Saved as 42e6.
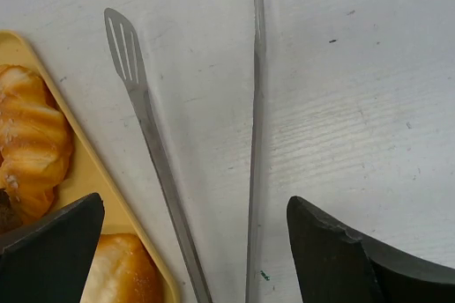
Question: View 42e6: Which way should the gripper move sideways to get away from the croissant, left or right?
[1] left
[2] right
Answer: [2]

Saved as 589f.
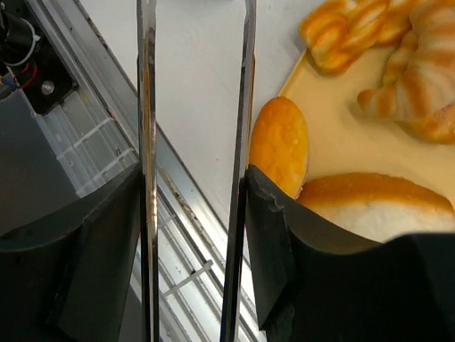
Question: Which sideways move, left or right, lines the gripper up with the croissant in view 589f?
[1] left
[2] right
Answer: [2]

